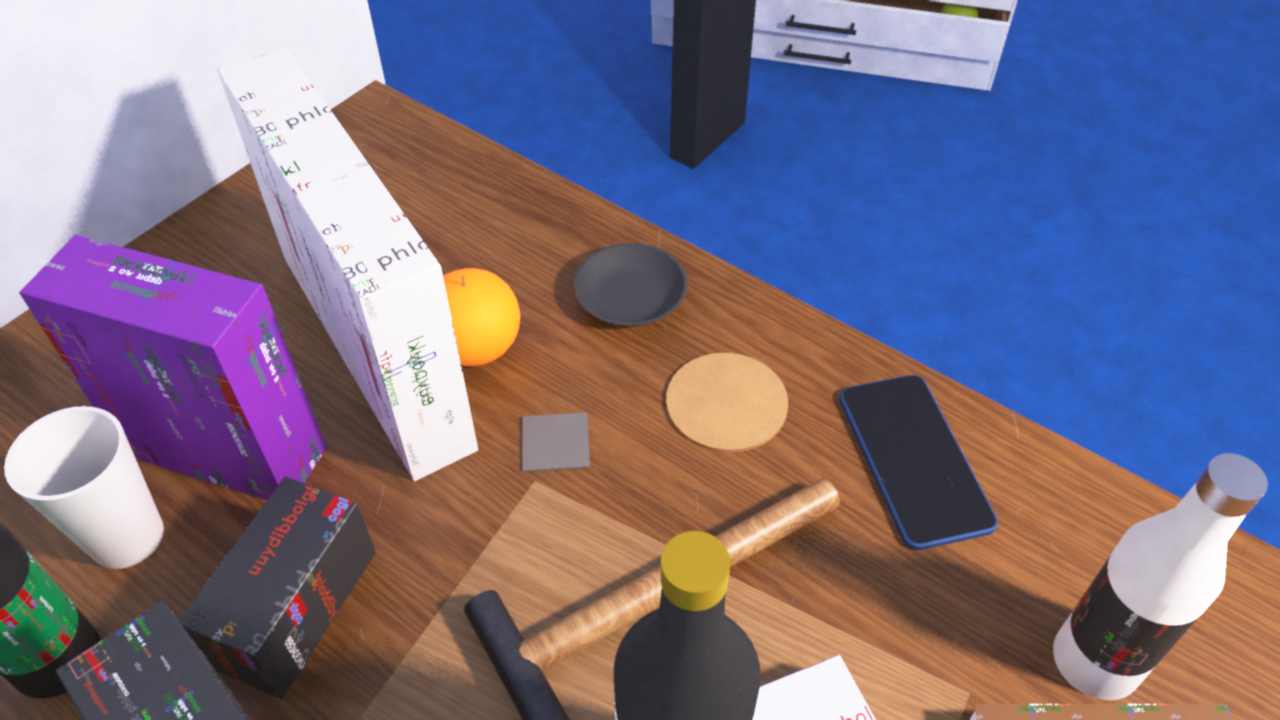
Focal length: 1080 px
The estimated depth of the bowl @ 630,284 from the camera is 980 mm.
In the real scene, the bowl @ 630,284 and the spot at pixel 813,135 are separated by 1373 mm, point to point.
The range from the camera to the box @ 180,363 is 717 mm.
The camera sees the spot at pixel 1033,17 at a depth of 2515 mm.
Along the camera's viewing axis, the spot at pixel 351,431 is 880 mm out.
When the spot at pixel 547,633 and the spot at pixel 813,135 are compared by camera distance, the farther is the spot at pixel 813,135.
